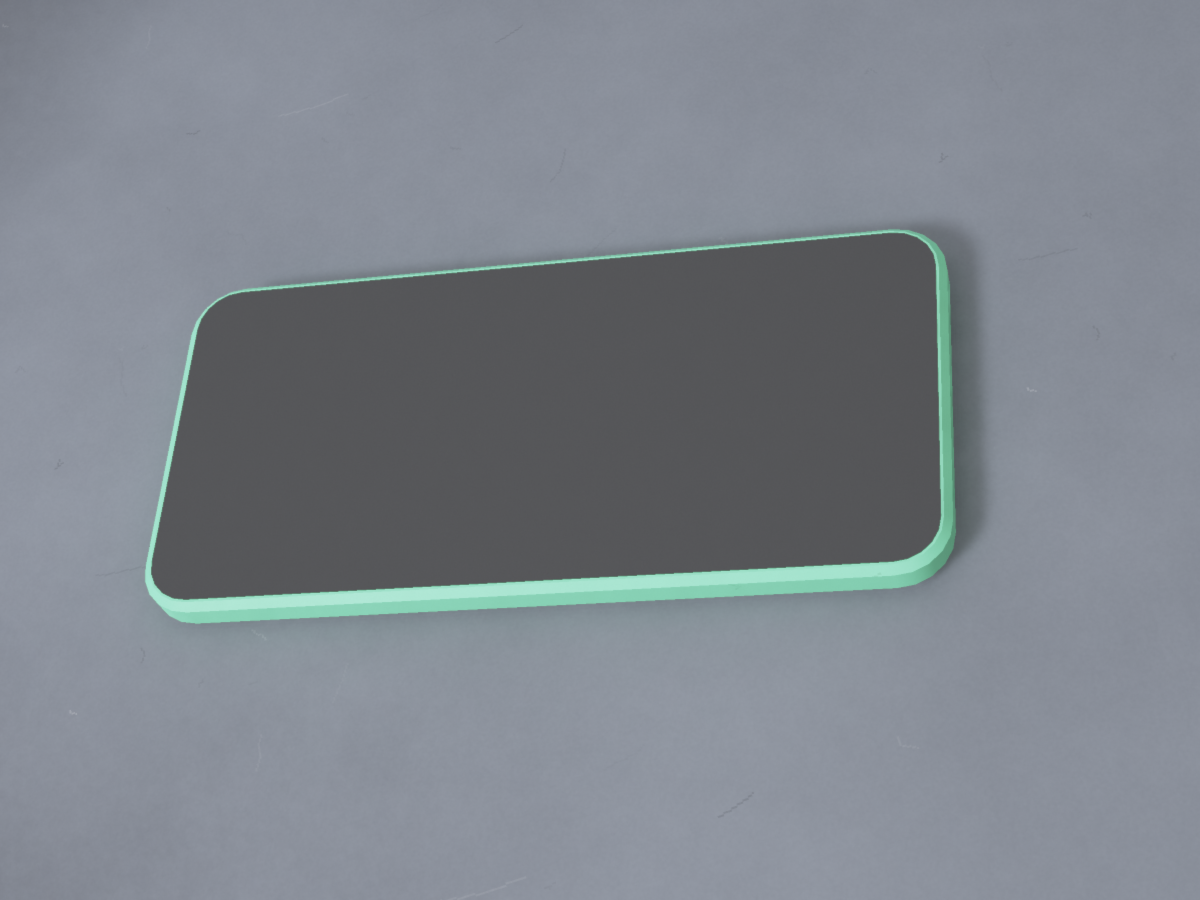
[request] What is the distance between the camera and the phone near (565, 434) in centimeters? Format: JSON
[reply] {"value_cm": 40.6}
[request] Camera distance of the spot at pixel (1125, 815) in centimeters? Format: JSON
[reply] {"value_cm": 34.9}
[request] Is distance camera to the spot at pixel (178, 641) smaller than 20 cm? Format: JSON
[reply] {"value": false}
[request] i need the depth for the spot at pixel (187, 885)
Give it in centimeters. Format: JSON
[reply] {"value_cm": 38.5}
[request] Range to the spot at pixel (357, 291) in centimeters? Format: JSON
[reply] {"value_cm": 43.7}
[request] When you look at this photo, can you tell me which of the two, the spot at pixel (439, 810) or the spot at pixel (347, 289), is positioned farther away from the camera that took it? Format: JSON
[reply] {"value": "spot at pixel (347, 289)"}
[request] Is the spot at pixel (1, 853) more distant from the camera than 20 cm? Format: JSON
[reply] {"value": true}
